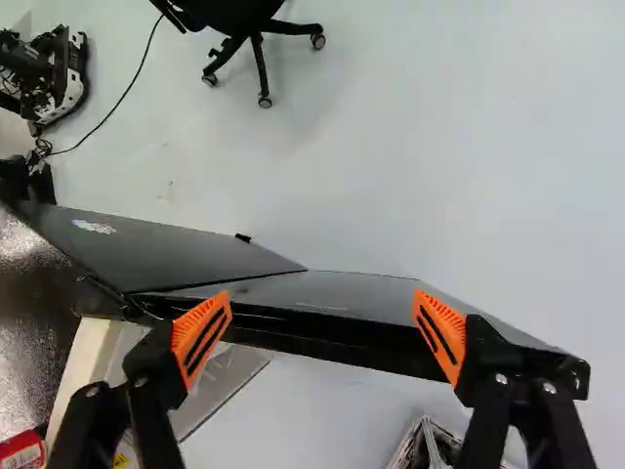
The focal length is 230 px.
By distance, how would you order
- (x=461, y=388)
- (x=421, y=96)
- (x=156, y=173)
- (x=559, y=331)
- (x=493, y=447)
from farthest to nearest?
(x=156, y=173) → (x=421, y=96) → (x=559, y=331) → (x=461, y=388) → (x=493, y=447)

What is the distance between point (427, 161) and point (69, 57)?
2.36 metres

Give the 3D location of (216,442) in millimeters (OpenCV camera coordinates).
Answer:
(-502, 952, 1092)

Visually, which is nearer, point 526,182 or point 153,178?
point 526,182

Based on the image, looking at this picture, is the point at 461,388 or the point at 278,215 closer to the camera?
the point at 461,388

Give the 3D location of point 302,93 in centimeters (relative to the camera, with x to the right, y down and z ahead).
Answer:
(-9.5, -74.4, 115.8)

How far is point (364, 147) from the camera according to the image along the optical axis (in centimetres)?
105.9

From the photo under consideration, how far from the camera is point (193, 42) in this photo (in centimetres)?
136.8

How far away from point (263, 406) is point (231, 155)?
1236 mm

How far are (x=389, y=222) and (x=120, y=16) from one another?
235.8 cm

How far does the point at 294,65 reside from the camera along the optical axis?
118.1 centimetres

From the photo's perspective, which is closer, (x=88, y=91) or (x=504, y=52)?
(x=504, y=52)

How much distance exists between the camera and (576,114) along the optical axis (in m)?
0.86

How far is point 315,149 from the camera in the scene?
1117 millimetres

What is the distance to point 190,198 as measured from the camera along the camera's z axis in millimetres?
1272

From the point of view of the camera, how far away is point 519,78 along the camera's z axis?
0.93 m

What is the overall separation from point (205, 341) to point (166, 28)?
2.13 metres

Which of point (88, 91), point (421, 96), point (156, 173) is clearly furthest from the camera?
point (88, 91)

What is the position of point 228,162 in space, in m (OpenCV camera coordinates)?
(-0.494, -0.424, 1.234)

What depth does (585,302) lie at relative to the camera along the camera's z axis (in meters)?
0.80

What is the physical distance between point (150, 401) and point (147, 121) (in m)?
1.82

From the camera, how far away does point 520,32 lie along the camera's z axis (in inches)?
36.82

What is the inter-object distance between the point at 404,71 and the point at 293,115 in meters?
0.55
